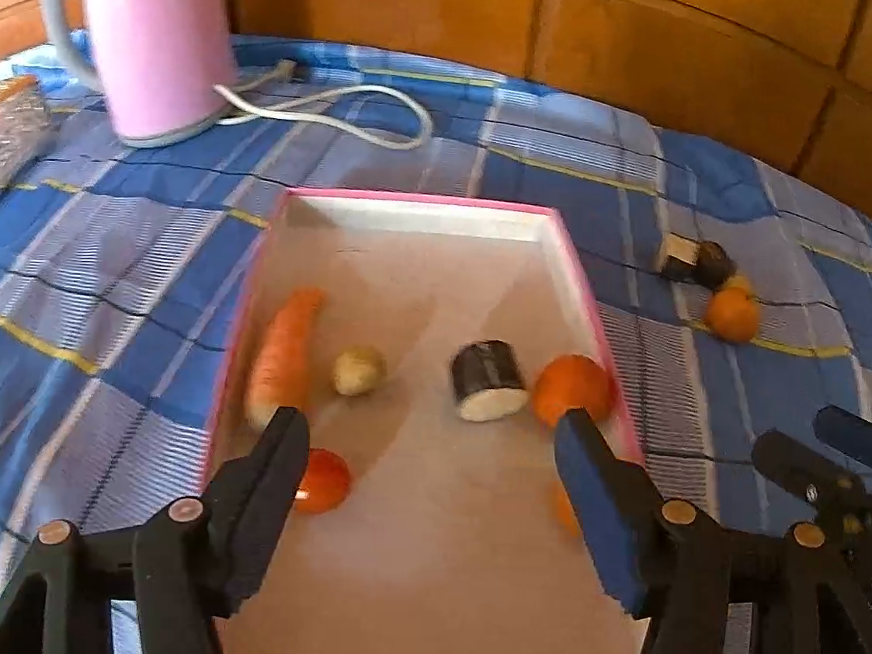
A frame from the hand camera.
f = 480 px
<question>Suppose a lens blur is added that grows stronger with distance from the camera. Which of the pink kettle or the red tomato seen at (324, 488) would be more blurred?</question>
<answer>the pink kettle</answer>
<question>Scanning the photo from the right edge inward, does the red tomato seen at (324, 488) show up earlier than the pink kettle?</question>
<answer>yes</answer>
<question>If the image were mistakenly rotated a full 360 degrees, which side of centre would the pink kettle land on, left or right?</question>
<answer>left</answer>
